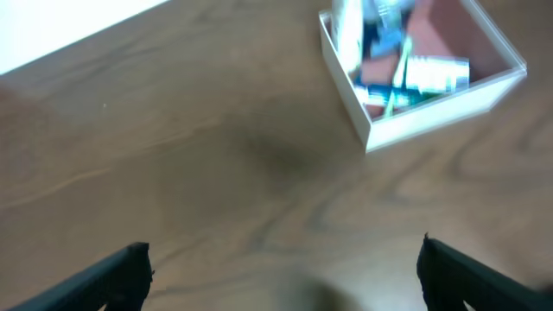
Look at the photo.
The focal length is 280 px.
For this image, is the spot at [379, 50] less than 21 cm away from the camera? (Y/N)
N.

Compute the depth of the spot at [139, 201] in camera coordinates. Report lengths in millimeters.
~472 mm.

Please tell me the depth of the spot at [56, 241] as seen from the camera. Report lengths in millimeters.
~480 mm.

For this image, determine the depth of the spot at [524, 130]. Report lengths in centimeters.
~38.3 cm.

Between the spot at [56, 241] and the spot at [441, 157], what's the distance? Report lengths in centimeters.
~63.7 cm.

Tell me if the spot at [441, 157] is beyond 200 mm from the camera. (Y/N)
Y.

